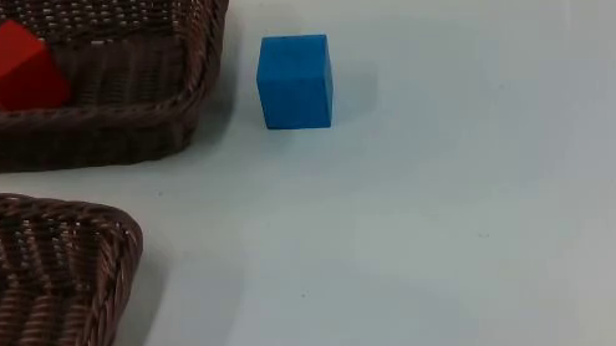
- Measuring how far the red cube at (x=9, y=65) is from the blue cube at (x=294, y=69), with the tape's end hooked on the red cube at (x=9, y=65), which way does the tape run across the photo: right or left?
- Right
- If the red cube at (x=9, y=65) rolls and bumps the blue cube at (x=294, y=69), does the blue cube at (x=294, y=69) get pushed left or right as the camera sees it?
- Right
